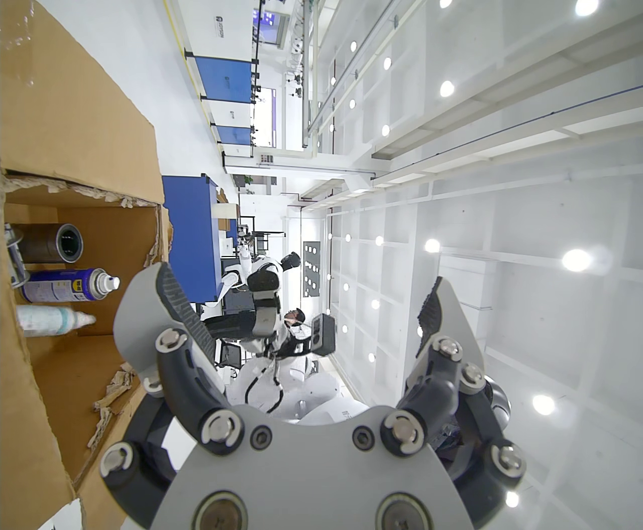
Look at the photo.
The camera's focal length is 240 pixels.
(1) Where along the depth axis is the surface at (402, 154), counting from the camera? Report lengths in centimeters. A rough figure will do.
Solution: 747 cm
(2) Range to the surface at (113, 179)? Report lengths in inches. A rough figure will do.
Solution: 10 in
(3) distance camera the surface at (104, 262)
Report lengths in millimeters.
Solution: 385 mm
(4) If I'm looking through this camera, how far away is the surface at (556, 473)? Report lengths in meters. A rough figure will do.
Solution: 3.79 m
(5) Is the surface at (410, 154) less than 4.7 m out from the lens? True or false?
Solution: False
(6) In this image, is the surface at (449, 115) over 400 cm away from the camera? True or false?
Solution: True
